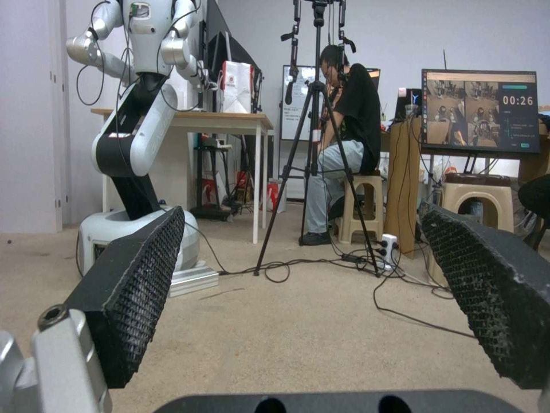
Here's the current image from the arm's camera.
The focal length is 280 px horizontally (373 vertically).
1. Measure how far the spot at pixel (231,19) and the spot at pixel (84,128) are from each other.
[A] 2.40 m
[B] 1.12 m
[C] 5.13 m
[A]
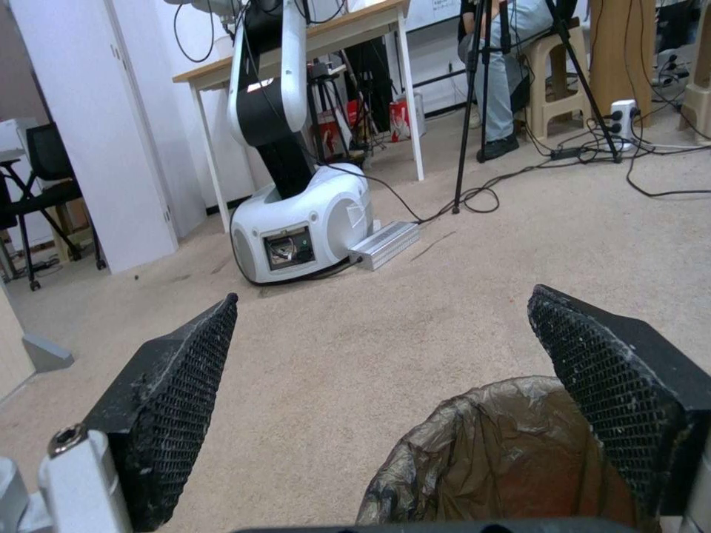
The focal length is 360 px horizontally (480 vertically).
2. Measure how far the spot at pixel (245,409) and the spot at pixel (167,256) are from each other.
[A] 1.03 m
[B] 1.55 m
[B]
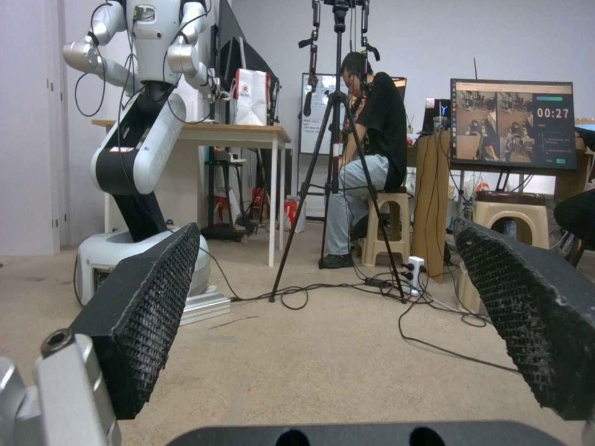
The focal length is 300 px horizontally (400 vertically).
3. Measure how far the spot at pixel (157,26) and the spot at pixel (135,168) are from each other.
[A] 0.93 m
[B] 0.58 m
[B]
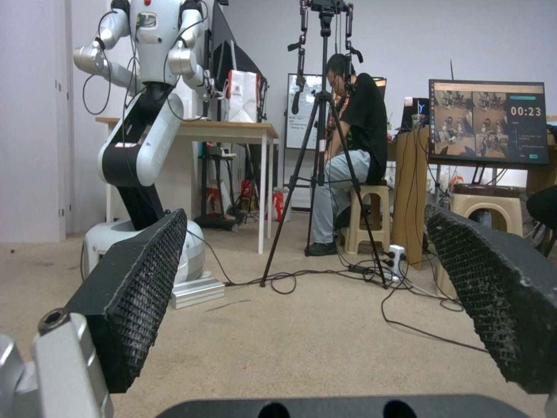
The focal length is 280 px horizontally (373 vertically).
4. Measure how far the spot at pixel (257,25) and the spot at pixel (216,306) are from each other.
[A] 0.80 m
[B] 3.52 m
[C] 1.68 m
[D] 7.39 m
[B]
